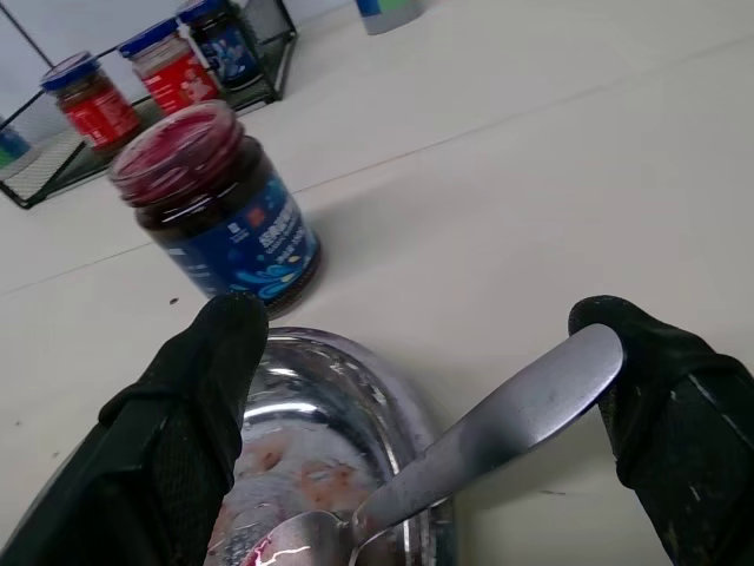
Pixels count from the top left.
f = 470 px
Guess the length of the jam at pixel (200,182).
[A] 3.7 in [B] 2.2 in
[A]

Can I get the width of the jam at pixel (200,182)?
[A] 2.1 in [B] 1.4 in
[A]

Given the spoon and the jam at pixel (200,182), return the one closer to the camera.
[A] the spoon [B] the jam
[A]

